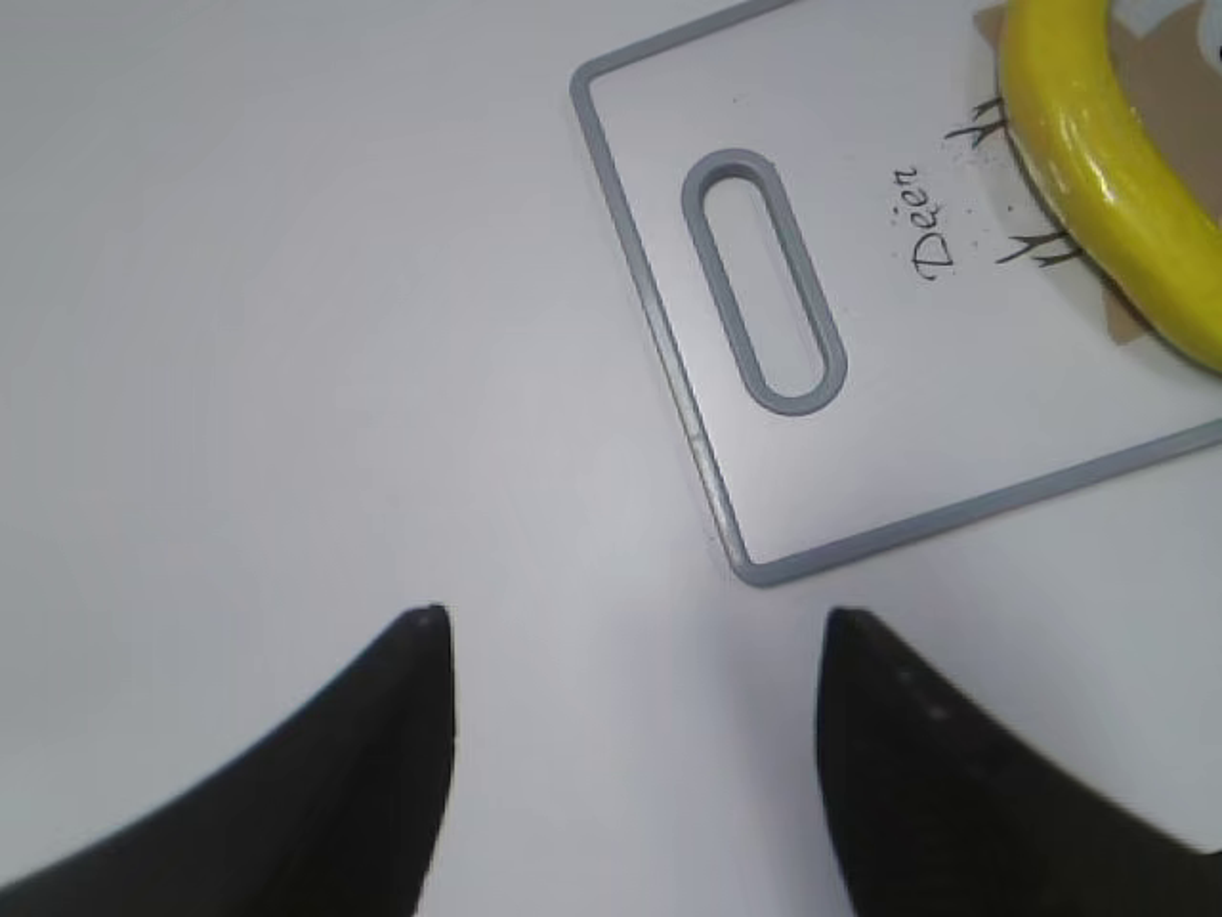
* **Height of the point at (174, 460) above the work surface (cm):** 0.0
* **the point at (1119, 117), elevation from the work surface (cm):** 4.2
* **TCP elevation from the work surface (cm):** 24.5
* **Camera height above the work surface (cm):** 36.8
